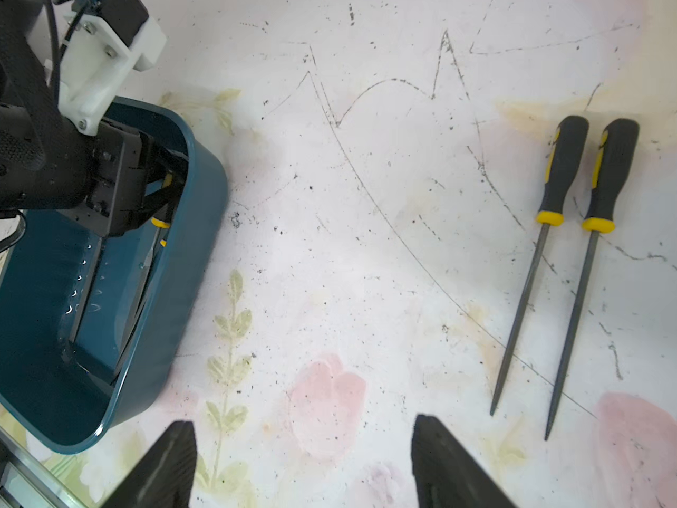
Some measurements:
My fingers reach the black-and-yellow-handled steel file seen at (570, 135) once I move 15.8cm right, 4.4cm up and 15.0cm forward.
